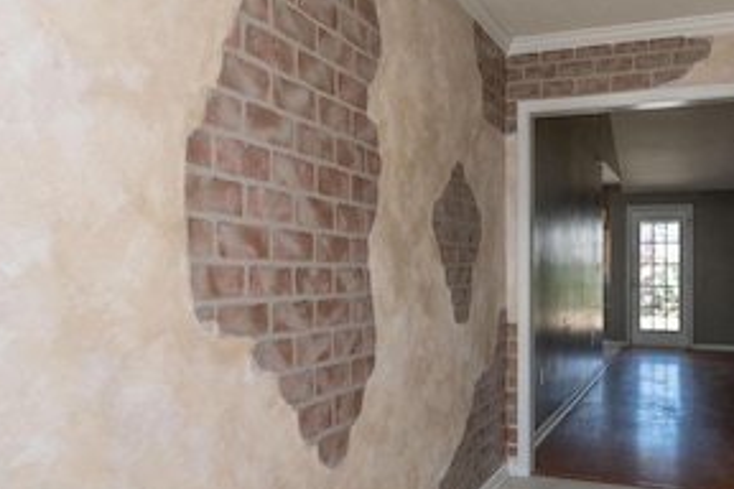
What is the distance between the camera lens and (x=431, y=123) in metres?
2.44

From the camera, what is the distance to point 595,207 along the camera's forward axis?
18.8 ft

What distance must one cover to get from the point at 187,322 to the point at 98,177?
1.10 ft

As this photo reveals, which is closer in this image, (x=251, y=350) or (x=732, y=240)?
(x=251, y=350)

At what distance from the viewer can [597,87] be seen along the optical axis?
3.09m

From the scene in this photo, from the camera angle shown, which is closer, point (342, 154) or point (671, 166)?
point (342, 154)

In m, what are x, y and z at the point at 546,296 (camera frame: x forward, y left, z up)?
(4.03, -1.26, -0.36)

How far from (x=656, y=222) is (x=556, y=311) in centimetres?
516

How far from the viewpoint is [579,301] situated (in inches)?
205

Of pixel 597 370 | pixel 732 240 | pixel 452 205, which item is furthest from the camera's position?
pixel 732 240

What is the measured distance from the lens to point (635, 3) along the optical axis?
107 inches

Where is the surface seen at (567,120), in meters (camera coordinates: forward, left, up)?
(4.50, -1.55, 0.92)

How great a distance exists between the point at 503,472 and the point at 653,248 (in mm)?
6561

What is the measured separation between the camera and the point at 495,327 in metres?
3.09

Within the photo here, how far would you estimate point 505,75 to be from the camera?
330 centimetres

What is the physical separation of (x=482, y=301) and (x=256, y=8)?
1.81 metres

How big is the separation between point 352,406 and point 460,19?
1773 mm

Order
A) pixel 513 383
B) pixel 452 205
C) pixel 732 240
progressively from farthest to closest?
pixel 732 240
pixel 513 383
pixel 452 205

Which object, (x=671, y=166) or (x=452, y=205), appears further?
(x=671, y=166)

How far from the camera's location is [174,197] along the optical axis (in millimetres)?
1301

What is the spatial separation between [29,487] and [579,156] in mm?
4756

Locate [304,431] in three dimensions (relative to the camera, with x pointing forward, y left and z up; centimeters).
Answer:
(164, 15, -50)

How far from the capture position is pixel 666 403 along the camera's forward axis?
482 cm
